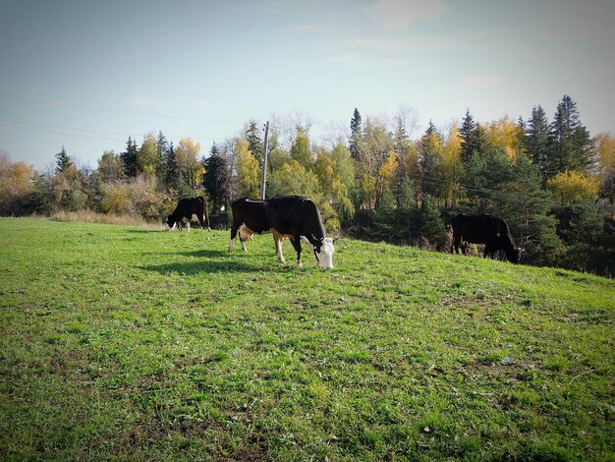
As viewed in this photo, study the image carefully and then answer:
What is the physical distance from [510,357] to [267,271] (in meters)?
8.48

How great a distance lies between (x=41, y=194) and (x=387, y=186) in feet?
176

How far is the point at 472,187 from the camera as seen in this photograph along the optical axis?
165 ft

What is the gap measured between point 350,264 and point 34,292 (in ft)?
34.8

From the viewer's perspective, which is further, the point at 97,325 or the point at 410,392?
the point at 97,325

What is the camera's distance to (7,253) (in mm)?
15875

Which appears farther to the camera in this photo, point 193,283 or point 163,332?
point 193,283

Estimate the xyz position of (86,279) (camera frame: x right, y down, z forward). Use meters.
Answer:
(-7.50, 1.65, 11.89)

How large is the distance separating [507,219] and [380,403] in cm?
4257

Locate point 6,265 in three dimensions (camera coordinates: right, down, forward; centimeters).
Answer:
(-1167, 135, 1355)

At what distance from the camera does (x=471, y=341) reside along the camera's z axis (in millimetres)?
7387

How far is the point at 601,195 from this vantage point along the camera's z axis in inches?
2366

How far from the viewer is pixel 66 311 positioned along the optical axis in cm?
906

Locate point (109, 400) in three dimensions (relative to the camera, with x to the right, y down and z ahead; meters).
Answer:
(-3.05, 2.61, 5.39)

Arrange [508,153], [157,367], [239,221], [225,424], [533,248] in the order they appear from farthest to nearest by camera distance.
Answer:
[508,153]
[533,248]
[239,221]
[157,367]
[225,424]

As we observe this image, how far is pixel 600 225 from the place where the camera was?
40.8 meters

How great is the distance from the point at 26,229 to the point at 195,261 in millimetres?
17766

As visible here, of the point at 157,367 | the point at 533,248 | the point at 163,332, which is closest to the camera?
the point at 157,367

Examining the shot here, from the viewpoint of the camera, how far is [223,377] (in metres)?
5.98

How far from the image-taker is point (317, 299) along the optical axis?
1010 centimetres

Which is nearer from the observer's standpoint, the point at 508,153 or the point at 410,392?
the point at 410,392

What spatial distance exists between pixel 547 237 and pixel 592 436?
1641 inches

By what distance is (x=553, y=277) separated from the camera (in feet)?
45.9
